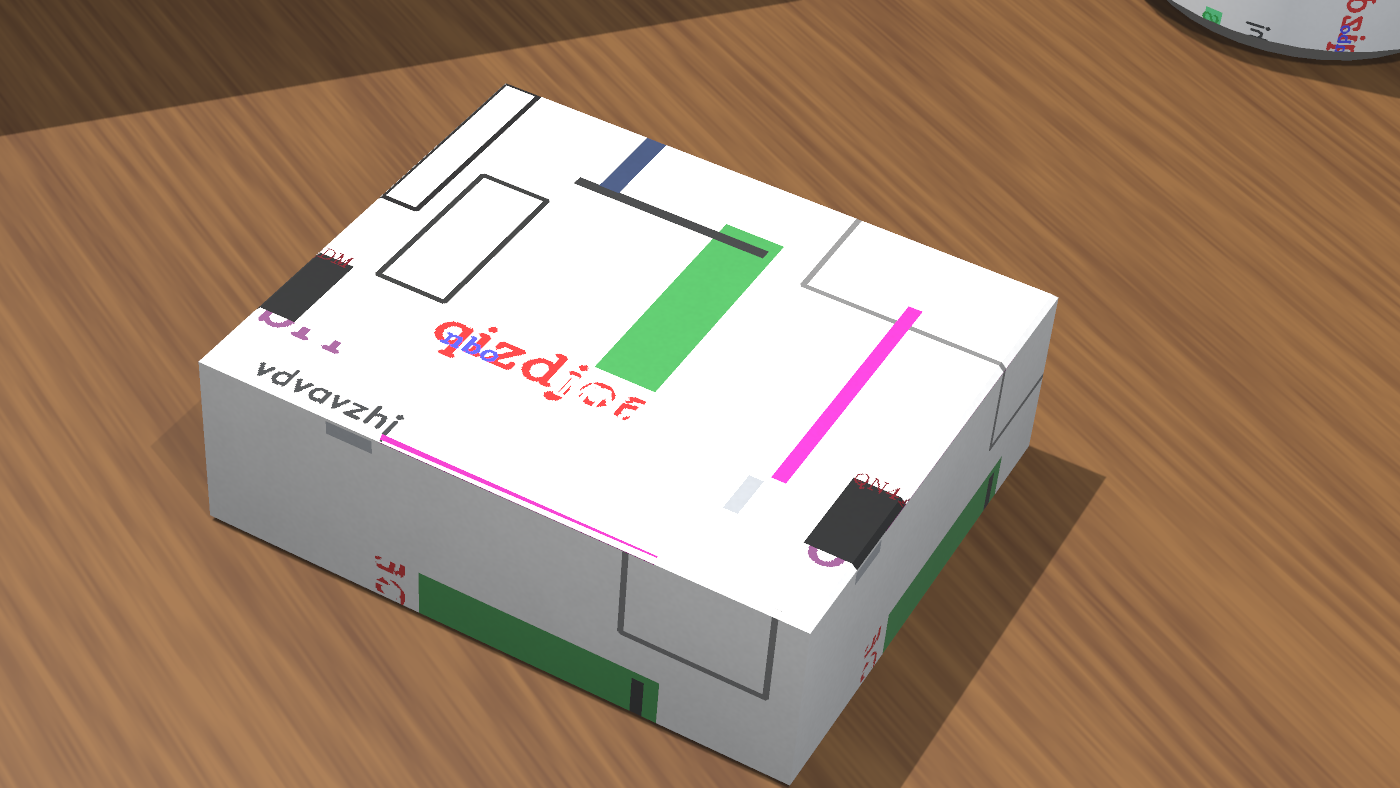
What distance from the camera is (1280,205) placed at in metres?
0.459

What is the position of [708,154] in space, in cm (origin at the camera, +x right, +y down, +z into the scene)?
(0.1, -4.0, 45.9)

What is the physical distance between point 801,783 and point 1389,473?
0.367ft

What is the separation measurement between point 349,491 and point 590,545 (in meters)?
0.039

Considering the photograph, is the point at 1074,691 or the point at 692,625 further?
the point at 1074,691

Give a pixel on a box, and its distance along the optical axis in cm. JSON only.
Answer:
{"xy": [630, 420], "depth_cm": 36.3}

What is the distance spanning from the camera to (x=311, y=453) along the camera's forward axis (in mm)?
367

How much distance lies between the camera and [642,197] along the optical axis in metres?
0.399

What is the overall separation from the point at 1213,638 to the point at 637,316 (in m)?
0.093

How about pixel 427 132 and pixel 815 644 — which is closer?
pixel 815 644

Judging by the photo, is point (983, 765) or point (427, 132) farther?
point (427, 132)

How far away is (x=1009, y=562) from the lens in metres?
0.391

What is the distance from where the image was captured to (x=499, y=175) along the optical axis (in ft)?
1.315

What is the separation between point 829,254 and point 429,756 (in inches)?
3.67

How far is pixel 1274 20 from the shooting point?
48.2 cm

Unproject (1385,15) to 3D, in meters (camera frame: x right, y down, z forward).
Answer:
(0.121, -0.067, 0.480)

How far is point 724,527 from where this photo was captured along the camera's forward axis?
34.9 cm

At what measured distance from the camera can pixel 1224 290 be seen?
0.441 metres
